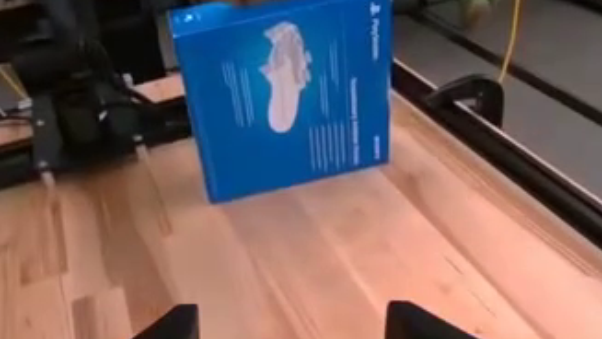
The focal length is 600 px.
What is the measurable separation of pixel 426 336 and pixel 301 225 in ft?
1.462

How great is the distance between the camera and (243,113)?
530mm

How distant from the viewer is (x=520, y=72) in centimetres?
252.5

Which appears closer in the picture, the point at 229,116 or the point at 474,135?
the point at 229,116

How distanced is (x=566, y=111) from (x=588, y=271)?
1.953m

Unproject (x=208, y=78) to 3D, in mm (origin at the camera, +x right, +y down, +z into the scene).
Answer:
(-79, -76, 505)

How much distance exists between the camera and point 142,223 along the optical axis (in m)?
0.555

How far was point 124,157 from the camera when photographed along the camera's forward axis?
0.658 metres

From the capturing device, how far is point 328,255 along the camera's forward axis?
498mm

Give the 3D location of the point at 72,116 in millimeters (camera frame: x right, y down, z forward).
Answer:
(-248, -57, 629)

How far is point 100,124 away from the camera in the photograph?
0.646 meters

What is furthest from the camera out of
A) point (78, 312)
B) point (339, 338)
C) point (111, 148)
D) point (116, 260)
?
point (111, 148)

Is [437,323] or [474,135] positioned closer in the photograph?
[437,323]

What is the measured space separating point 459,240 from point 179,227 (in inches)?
9.70

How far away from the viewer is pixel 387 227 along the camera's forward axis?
0.521 m

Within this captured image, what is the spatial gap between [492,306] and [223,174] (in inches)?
10.23

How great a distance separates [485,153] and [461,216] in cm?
9.9

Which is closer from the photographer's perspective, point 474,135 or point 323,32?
point 323,32

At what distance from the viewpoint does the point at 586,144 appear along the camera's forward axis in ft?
6.772

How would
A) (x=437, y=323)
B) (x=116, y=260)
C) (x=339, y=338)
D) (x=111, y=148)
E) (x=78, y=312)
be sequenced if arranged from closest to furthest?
(x=437, y=323), (x=339, y=338), (x=78, y=312), (x=116, y=260), (x=111, y=148)

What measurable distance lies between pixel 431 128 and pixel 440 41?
2.303m

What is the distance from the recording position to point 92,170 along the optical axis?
64.2 cm

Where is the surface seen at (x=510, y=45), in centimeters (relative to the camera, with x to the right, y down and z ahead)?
(89.5, -52.9, 272.4)
